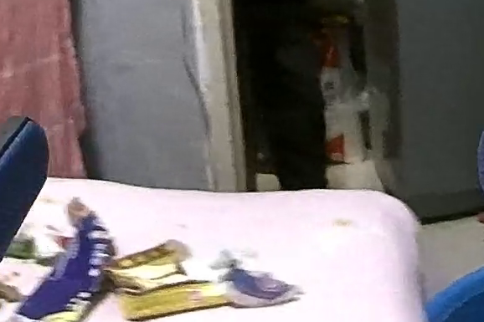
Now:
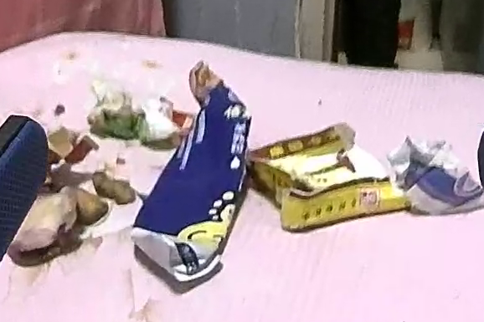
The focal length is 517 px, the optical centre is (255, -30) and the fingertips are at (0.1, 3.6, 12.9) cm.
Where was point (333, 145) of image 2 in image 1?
[171, 257]
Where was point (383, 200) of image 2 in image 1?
[206, 297]
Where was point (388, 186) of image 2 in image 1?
[210, 287]
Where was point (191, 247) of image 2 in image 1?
out of view
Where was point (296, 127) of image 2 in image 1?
[142, 244]
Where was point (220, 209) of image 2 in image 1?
[75, 303]
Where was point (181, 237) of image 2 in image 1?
[43, 321]
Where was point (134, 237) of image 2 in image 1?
out of view
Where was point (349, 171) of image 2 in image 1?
[182, 275]
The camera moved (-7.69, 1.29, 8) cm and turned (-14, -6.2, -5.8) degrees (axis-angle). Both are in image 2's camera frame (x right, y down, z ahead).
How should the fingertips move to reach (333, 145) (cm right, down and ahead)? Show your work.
In image 1: (171, 257)
Lens distortion: too large to triangulate
Depth ≈ 25.9 cm
Right of the camera ≈ 4.1 cm
Down from the camera ≈ 9.3 cm
Offset = (right, down, depth) - fingertips = (4.1, 9.3, 25.9) - (0.1, 3.6, 12.9) = (4.0, 5.7, 13.0) cm
Between the fingers? no
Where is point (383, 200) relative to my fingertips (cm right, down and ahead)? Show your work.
In image 1: (206, 297)
Lens distortion: too large to triangulate
Depth ≈ 22.9 cm
Right of the camera ≈ 6.2 cm
Down from the camera ≈ 11.2 cm
Offset = (right, down, depth) - fingertips = (6.2, 11.2, 22.9) - (0.1, 3.6, 12.9) = (6.1, 7.6, 10.0) cm
Between the fingers? no
